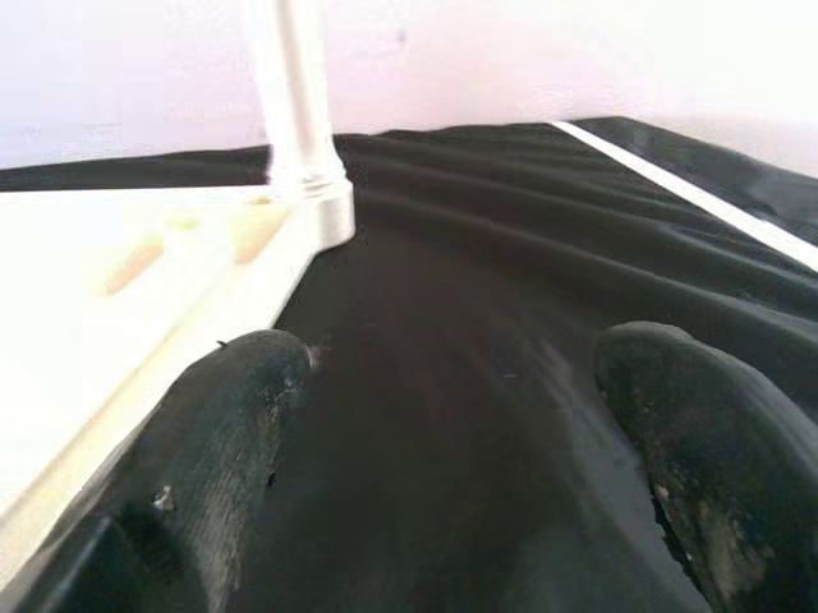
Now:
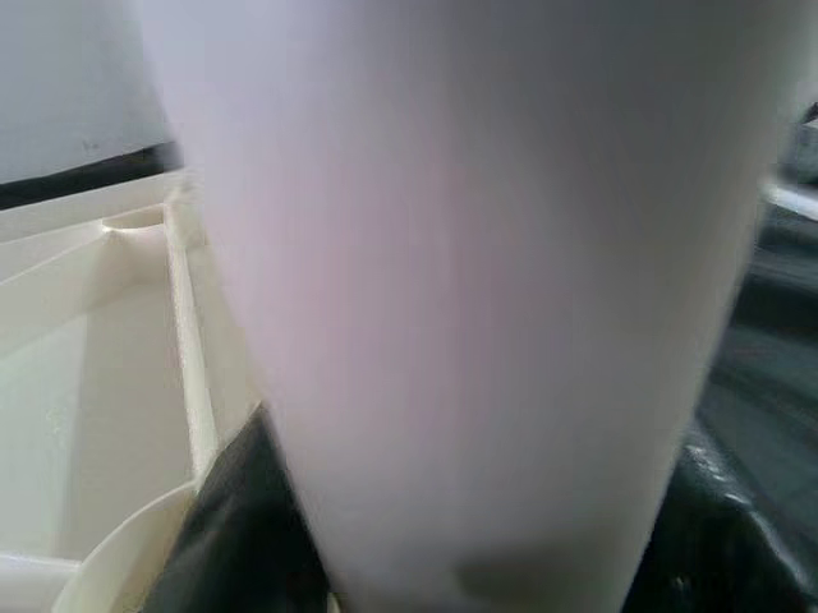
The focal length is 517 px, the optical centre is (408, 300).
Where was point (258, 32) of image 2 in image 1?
out of view
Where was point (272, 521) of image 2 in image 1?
out of view
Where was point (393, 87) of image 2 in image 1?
out of view
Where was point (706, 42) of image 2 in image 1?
out of view
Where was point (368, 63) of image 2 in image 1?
out of view
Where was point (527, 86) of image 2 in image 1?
out of view
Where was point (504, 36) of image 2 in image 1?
out of view
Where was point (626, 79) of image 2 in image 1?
out of view
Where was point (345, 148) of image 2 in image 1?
out of view
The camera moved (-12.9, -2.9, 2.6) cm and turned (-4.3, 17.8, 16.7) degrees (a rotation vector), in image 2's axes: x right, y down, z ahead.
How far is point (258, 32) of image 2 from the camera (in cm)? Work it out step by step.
Match in image 1: out of view, so can't triangulate
Estimated depth ≈ 4.5 cm
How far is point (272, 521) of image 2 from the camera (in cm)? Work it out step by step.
Match in image 1: out of view, so can't triangulate
Estimated depth ≈ 5.8 cm
